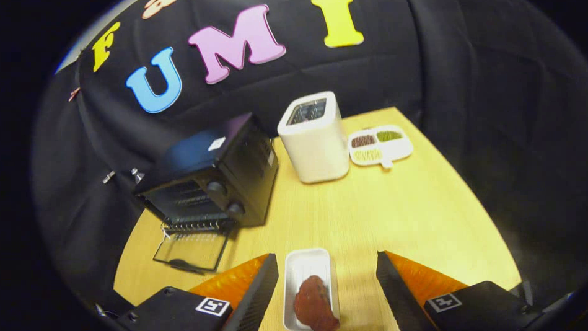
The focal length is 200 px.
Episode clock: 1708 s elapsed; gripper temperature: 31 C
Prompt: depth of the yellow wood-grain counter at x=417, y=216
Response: ~288 millimeters

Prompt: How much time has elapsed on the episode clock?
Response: 1708 s

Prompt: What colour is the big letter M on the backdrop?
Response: Pinkish purple.

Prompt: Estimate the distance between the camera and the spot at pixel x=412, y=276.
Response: ~85 millimeters

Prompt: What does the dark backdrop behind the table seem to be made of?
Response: It seems to be made of fabric.

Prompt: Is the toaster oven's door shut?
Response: No, it's open.

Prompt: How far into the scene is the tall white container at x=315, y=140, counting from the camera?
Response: ~391 millimeters

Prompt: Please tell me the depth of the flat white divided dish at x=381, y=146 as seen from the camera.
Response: ~467 millimeters

